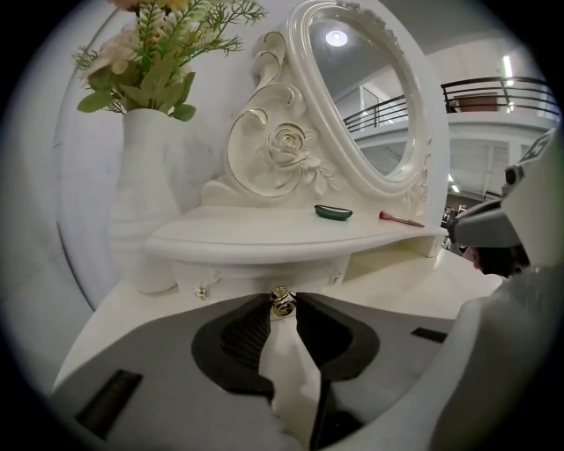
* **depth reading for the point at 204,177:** 7.4 in.
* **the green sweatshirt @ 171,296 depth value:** Not in this picture.
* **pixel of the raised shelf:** 264,235
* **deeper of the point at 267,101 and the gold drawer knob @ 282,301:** The point at 267,101.
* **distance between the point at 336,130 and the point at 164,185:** 10.2 in.
